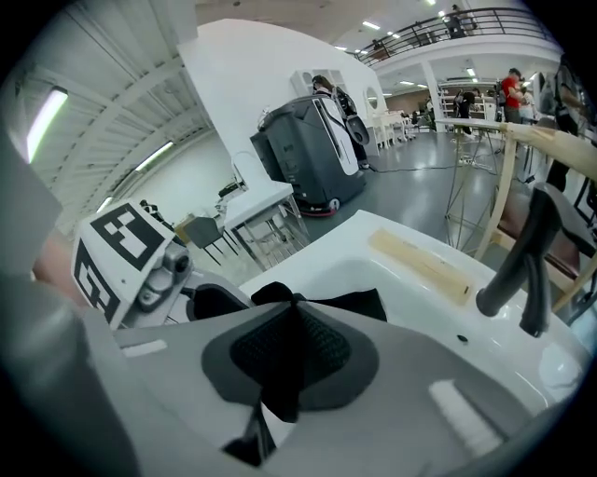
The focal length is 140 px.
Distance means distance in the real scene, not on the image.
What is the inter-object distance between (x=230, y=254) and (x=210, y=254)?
1.082 ft

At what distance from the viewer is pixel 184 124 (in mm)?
2403

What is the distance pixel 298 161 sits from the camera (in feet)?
3.83

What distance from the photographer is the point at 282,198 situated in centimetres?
89.4

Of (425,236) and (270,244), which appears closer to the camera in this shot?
(425,236)

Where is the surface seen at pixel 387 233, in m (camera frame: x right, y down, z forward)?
(0.204, -0.002, 0.277)

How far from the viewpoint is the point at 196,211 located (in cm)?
407.1

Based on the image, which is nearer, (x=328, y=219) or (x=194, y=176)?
(x=328, y=219)

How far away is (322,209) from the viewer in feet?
4.36

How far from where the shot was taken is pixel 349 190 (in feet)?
4.40

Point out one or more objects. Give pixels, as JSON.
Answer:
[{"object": "black bag", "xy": [323, 303]}]

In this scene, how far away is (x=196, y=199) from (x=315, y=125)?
4.44 metres

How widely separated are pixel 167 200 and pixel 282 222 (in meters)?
4.33

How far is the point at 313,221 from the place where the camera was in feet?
4.57

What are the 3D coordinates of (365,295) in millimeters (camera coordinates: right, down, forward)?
(158, 137, 282)

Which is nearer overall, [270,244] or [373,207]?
[373,207]

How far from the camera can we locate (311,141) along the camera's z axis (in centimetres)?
104.6

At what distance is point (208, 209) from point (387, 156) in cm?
502.9
